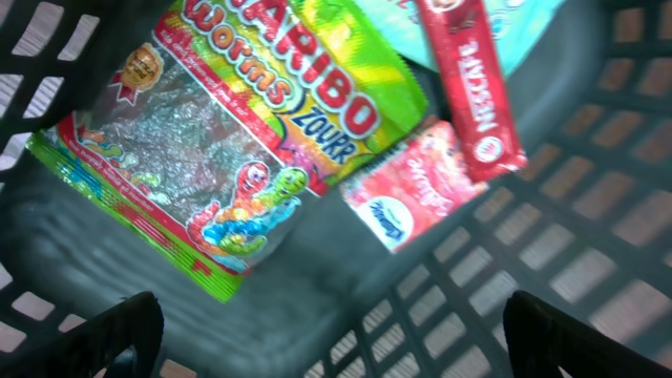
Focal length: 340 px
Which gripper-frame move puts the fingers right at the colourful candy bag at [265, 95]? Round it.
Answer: 4 centimetres left; 4 centimetres up; 10 centimetres forward
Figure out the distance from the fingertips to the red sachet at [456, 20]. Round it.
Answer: 15 centimetres
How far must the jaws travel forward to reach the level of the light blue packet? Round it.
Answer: 13 centimetres
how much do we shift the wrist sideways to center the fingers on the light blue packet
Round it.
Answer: 10 centimetres right
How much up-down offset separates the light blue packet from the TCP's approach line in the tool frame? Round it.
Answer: 8 centimetres up
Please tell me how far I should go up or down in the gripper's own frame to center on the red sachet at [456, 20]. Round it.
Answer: 7 centimetres up
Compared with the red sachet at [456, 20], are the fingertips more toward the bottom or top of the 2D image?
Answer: bottom
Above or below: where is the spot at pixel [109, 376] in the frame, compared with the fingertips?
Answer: below
